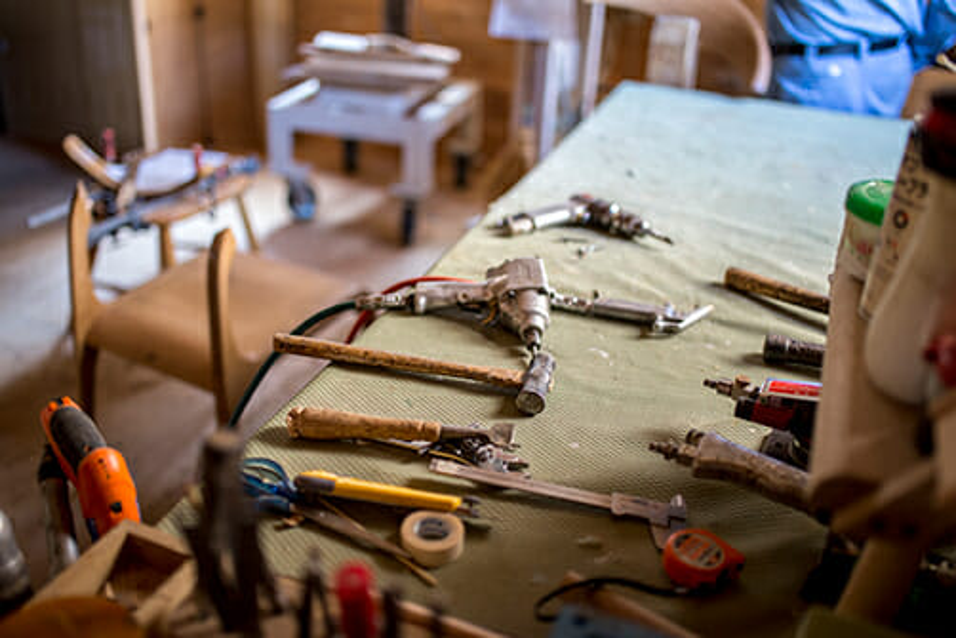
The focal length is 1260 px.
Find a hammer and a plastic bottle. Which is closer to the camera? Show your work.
Hammer: at (431, 366), depth ≈ 133.1 cm
Plastic bottle: at (897, 221), depth ≈ 101.5 cm
Depths: 101.5 < 133.1
Closer: plastic bottle
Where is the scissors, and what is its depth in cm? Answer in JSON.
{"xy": [290, 503], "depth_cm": 111.9}
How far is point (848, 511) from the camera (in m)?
0.898
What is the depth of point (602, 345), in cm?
143.2
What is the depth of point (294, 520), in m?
1.105
